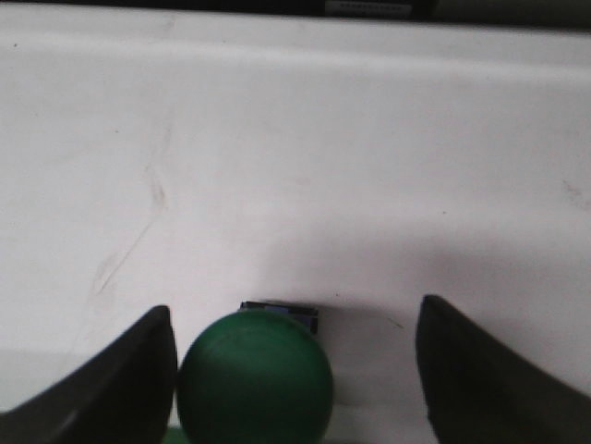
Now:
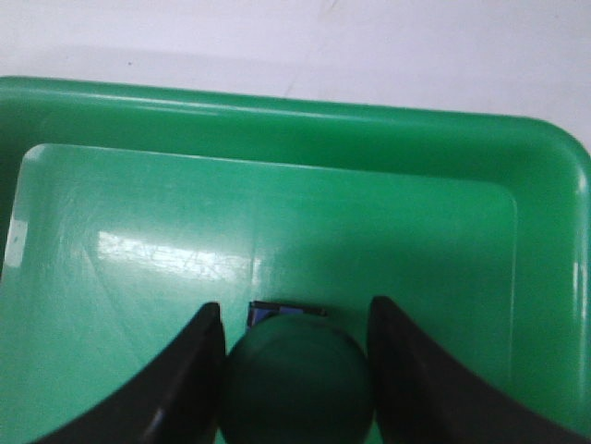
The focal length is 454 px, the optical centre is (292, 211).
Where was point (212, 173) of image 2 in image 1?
out of view
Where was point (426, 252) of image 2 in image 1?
out of view
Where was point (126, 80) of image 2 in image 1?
out of view
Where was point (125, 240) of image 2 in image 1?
out of view
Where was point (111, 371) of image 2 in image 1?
out of view
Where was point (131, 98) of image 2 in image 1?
out of view
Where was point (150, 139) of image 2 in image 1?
out of view
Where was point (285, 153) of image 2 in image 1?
out of view
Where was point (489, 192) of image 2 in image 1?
out of view
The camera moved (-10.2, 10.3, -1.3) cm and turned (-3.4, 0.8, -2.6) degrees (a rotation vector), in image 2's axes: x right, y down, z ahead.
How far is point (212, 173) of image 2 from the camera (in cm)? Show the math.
Match in image 1: out of view, so can't triangulate
Depth ≈ 19.8 cm
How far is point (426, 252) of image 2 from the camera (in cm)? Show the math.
Match in image 1: out of view, so can't triangulate
Depth ≈ 19.3 cm
